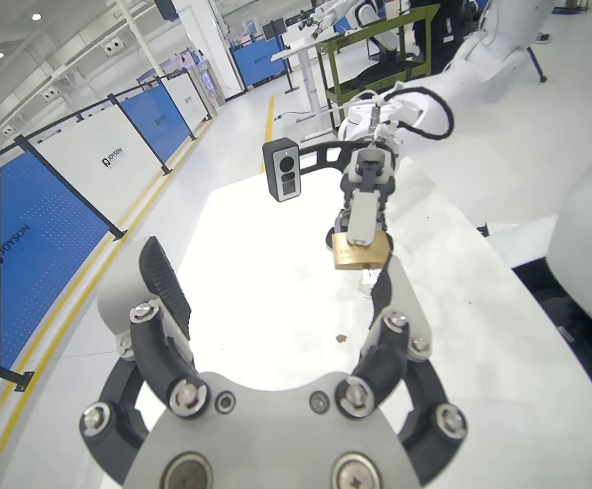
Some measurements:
Q1. Estimate depth: the point at column 289, row 159. (in feet)
A1. 0.8

Q2. The point at column 126, row 155 and the point at column 394, row 68: which of them is farther from the lens?
A2. point at column 126, row 155

Q3. Which has the larger distance to the camera, the point at column 521, row 216 or the point at column 317, row 202?
A3. point at column 521, row 216

Q4. The point at column 498, row 185 is how far from the camera (feet)?
A4. 4.0

Q5. Checking: how far is the point at column 85, row 54 from my camera right now (feet)?
A5. 13.3

Q6. How far is the point at column 289, row 159 to the point at column 126, row 155 (feet)?
A6. 10.7

